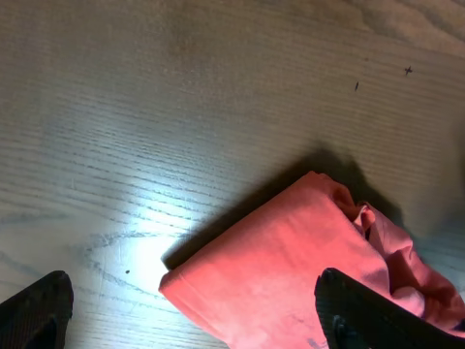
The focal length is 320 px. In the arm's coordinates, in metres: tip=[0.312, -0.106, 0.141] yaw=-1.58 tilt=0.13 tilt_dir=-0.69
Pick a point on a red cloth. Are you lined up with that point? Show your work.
Red cloth: at (241, 287)
Where the gripper would land: (177, 148)
Offset right in the image ≈ 0.049 m
Offset up in the image ≈ -0.106 m
Image right, in the arm's axes = (cos(yaw), sin(yaw)) = (cos(-1.58), sin(-1.58)) = (-0.009, -1.000)
Image up, in the arm's axes = (-sin(yaw), cos(yaw)) = (1.000, -0.009)
Move = offset right × image right + offset up × image up = 0.049 × (-0.009, -1.000) + (-0.106) × (1.000, -0.009) = (-0.106, -0.048) m
Goal = tip + move = (0.312, -0.106) + (-0.106, -0.048) = (0.206, -0.154) m
Distance to move = √((-0.106)² + (-0.048)²) = 0.116 m
Lined up (within 0.02 m)? 0.116 ≥ 0.02, so no
